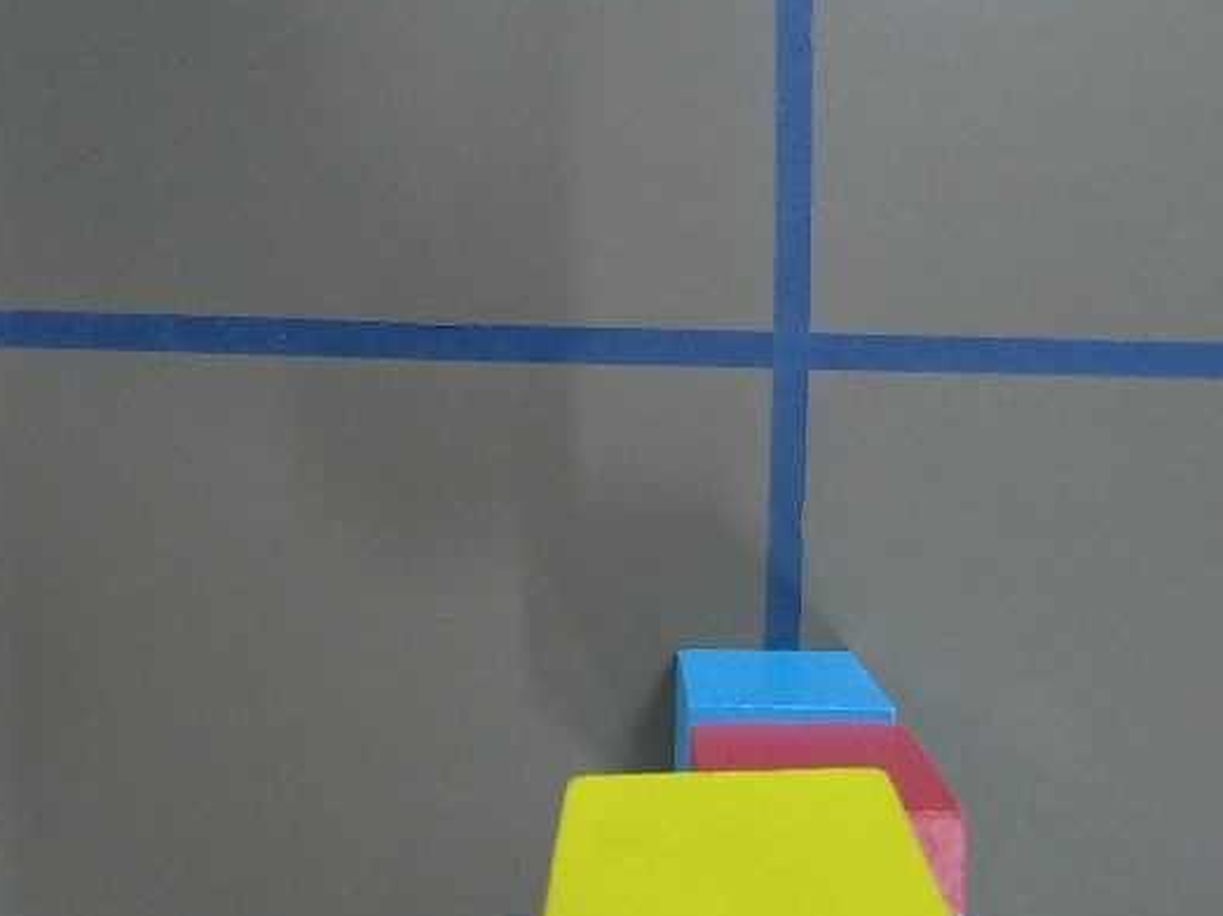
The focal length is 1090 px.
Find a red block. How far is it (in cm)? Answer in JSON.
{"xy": [720, 746], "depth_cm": 24.1}
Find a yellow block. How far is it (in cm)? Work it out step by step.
Pixel: (678, 858)
Edge pixels: (554, 859), (924, 859)
Size in the image = 924 - 554 = 370 px
True size ~ 4.9 cm
Depth = focal length * true size / size in the image = 1090 * 4.9 / 370 = 14.4 cm
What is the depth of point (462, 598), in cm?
29.6
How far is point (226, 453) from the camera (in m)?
0.29
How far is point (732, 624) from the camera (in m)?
0.30
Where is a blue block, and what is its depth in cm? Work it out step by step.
Pixel: (725, 687)
Edge pixels: (675, 709), (893, 709)
Size in the image = 893 - 675 = 218 px
True size ~ 5.1 cm
Depth = focal length * true size / size in the image = 1090 * 5.1 / 218 = 25.5 cm
